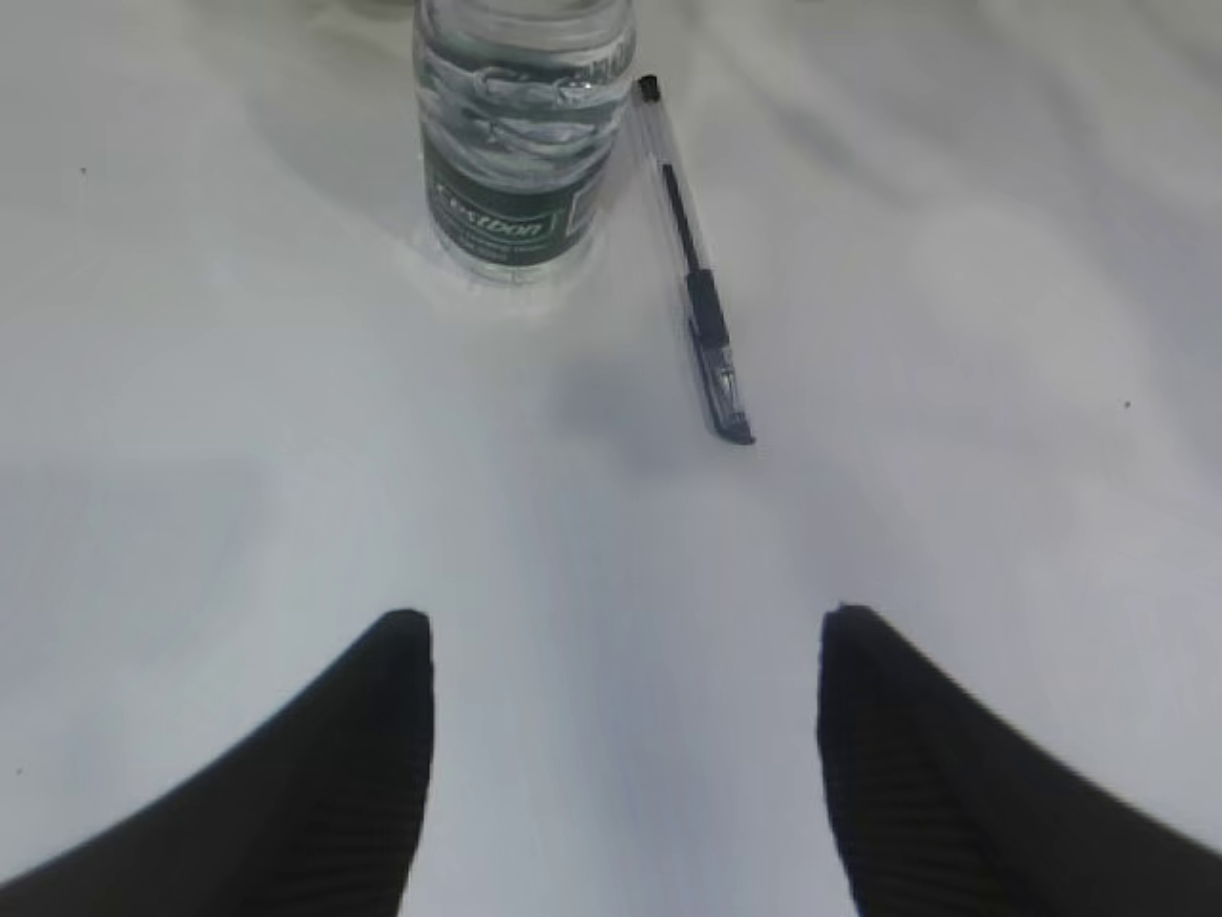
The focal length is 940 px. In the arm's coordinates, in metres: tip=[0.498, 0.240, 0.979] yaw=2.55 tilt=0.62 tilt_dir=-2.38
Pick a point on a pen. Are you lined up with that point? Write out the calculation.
Pen: at (707, 319)
Going straight down, the gripper lands at: (524, 662)
Offset right in the image ≈ 0.063 m
Offset up in the image ≈ 0.124 m
Image right, in the arm's axes = (cos(yaw), sin(yaw)) = (cos(2.55), sin(2.55)) = (-0.830, 0.558)
Image up, in the arm's axes = (-sin(yaw), cos(yaw)) = (-0.558, -0.830)
Move = offset right × image right + offset up × image up = 0.063 × (-0.830, 0.558) + 0.124 × (-0.558, -0.830) = (-0.121, -0.068) m
Target = tip + move = (0.498, 0.240) + (-0.121, -0.068) = (0.377, 0.172) m
Length of the move = √((-0.121)² + (-0.068)²) = 0.139 m
Lined up (within 0.02 m)? 0.139 ≥ 0.02, so no
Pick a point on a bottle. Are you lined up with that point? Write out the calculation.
Bottle: at (524, 81)
Going straight down, the gripper lands at: (524, 662)
Offset right in the image ≈ -0.012 m
Offset up in the image ≈ 0.141 m
Image right, in the arm's axes = (cos(yaw), sin(yaw)) = (cos(2.55), sin(2.55)) = (-0.830, 0.558)
Image up, in the arm's axes = (-sin(yaw), cos(yaw)) = (-0.558, -0.830)
Move = offset right × image right + offset up × image up = -0.012 × (-0.830, 0.558) + 0.141 × (-0.558, -0.830) = (-0.069, -0.124) m
Target = tip + move = (0.498, 0.240) + (-0.069, -0.124) = (0.429, 0.116) m
Length of the move = √((-0.069)² + (-0.124)²) = 0.142 m
Lined up (within 0.02 m)? 0.142 ≥ 0.02, so no
